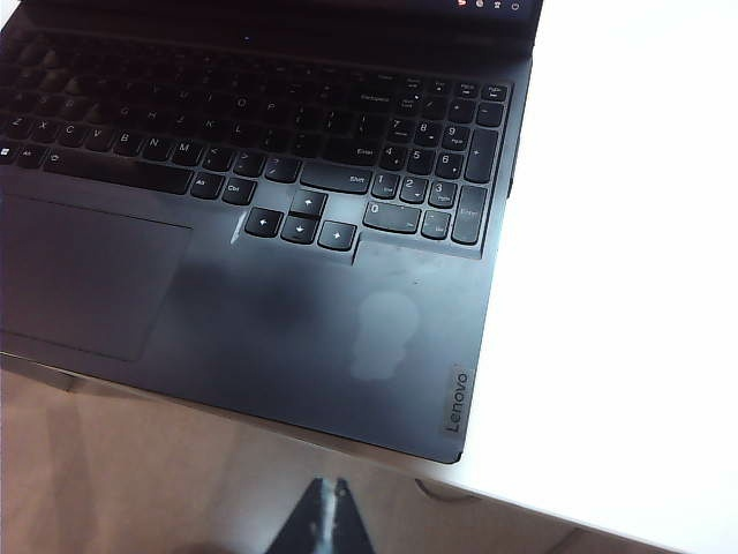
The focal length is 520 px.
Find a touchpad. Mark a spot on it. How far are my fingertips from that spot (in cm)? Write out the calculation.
Where the fingertips would meet: at (326, 479), depth: about 9.6 cm
Touchpad: at (88, 274), depth: about 28.4 cm
Ahead = object depth - fingertip depth = 28.4 - 9.6 = 18.8 cm
Right of the fingertips: about -14.6 cm
Down from the fingertips: about -3.8 cm
Total distance = sqrt(ahead^2 + right^2 + down^2) = sqrt(18.8^2 + (-14.6)^2 + (-3.8)^2) = 24.1 cm
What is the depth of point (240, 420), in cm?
25.1
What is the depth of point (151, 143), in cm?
31.5
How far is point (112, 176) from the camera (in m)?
0.308
